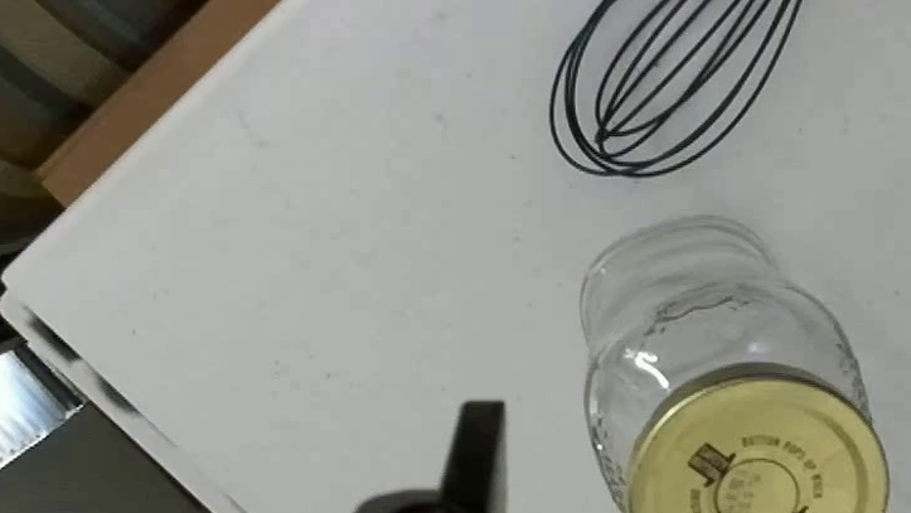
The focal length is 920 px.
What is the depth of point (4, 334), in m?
0.77
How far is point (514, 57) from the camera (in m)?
0.37
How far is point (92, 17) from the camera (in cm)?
41.3
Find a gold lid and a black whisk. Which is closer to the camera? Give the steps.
Gold lid: at (757, 464), depth ≈ 22.9 cm
Black whisk: at (701, 48), depth ≈ 37.0 cm
Depths: 22.9 < 37.0
Closer to the camera: gold lid
